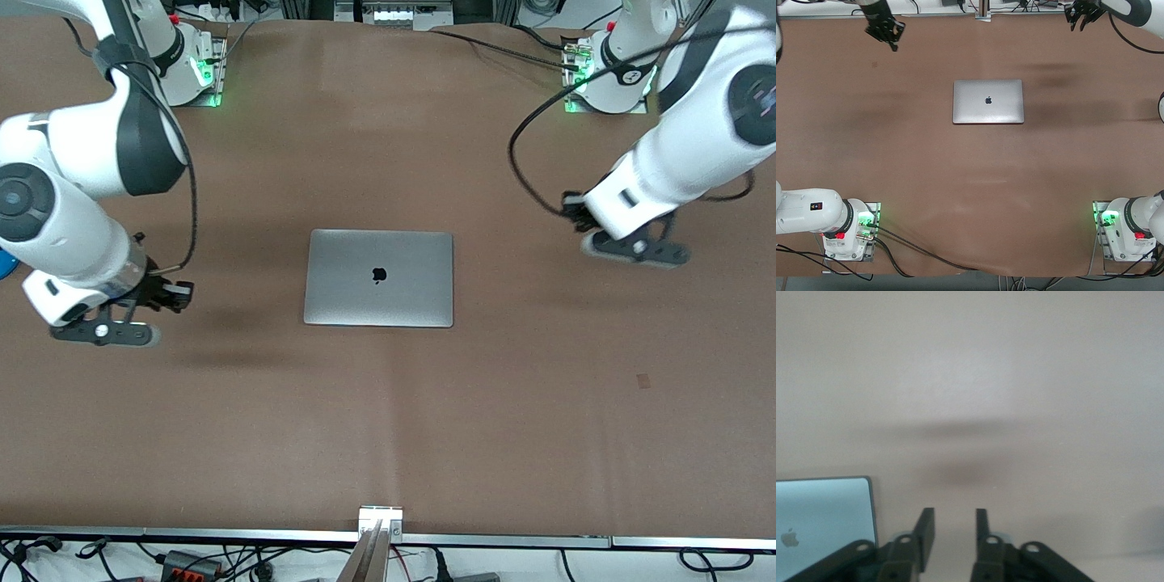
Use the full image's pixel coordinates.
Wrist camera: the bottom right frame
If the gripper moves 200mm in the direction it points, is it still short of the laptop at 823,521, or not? yes
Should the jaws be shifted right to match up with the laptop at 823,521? no
